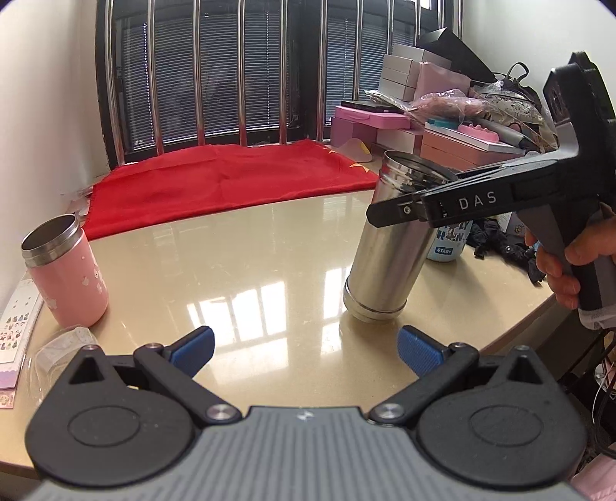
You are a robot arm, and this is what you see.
### Work out how far the pink cup at (63, 270) is from the worktop at (238, 246). [mm] A rough figure will do.
237 mm

### Along the viewing direction, how far away is the steel cup at (388, 246), in mm? A rough figure will do.
216 mm

### what is distance of the worktop at (238, 246) to the camera
[mm] A rough figure will do.
394 mm

### How far into the scene is the pink cup at (63, 270), counting from the camera, in mm? A rough figure will do.
208 mm

### How far is the point at (296, 346) from where the picture was taken, in mm? A rough figure will do.
258 mm

